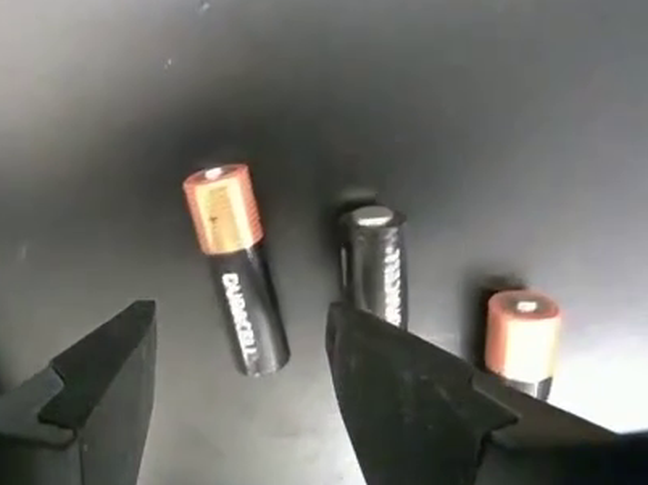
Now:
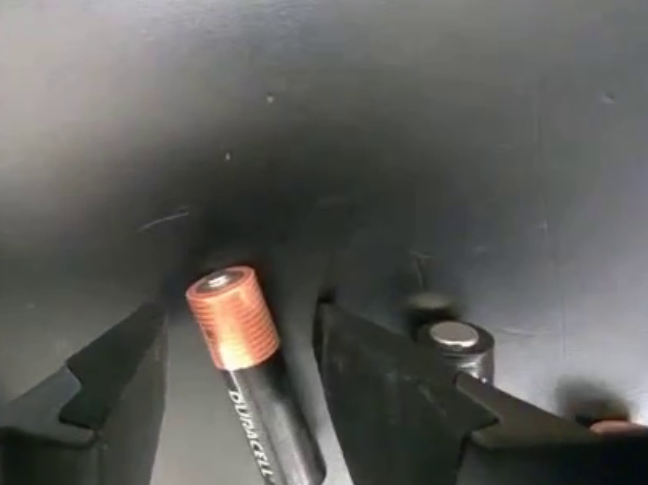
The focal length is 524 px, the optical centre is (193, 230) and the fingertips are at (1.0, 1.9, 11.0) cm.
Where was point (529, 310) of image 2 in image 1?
[440, 199]
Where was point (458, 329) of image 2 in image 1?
[378, 211]
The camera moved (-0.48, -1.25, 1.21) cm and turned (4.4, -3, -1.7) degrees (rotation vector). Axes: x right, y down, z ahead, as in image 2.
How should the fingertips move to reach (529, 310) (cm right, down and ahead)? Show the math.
Match in image 1: (440, 199)
Lens distortion: small
Corrected for the turn = (440, 199) rotated by (-4.4, 3, 1.7) degrees = (474, 247)
Disparity in y = 247 - 310 = -63 px
Pixels from centre = 247 - 230 = 17 px
Depth = (focal length · move down - pixels from centre · move ahead) / disparity = (524 · (-1.25) - 17 · 1.21) / (-63) = (-655 - 20.57) / (-63) = -675.57 / (-63) = 10.7 cm
Right of the camera = (x - centre x) · depth / focal length = (529 - 193) · 10.7 / 524 = 6.9 cm
Down from the camera = (y - centre y) · depth / focal length = (310 - 230) · 10.7 / 524 = 1.6 cm
From the fingertips = (right, down, depth) - fingertips = (6.9, 1.6, 10.7) - (1.0, 1.9, 11.0) = (5.9, -0.3, -0.3) cm
Is that point where the fingertips would close? no
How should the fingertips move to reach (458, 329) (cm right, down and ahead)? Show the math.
Match in image 1: (378, 211)
Lens distortion: small
Corrected for the turn = (378, 211) rotated by (-4.4, 3, 1.7) degrees = (409, 257)
Disparity in y = 257 - 329 = -72 px
Pixels from centre = 257 - 230 = 27 px
Depth = (focal length · move down - pixels from centre · move ahead) / disparity = (524 · (-1.25) - 27 · 1.21) / (-72) = (-655 - 32.67) / (-72) = -687.67 / (-72) = 9.6 cm
Right of the camera = (x - centre x) · depth / focal length = (458 - 193) · 9.6 / 524 = 4.9 cm
Down from the camera = (y - centre y) · depth / focal length = (329 - 230) · 9.6 / 524 = 1.8 cm
From the fingertips = (right, down, depth) - fingertips = (4.9, 1.8, 9.6) - (1.0, 1.9, 11.0) = (3.9, -0.1, -1.4) cm
Is that point where the fingertips would close? maybe
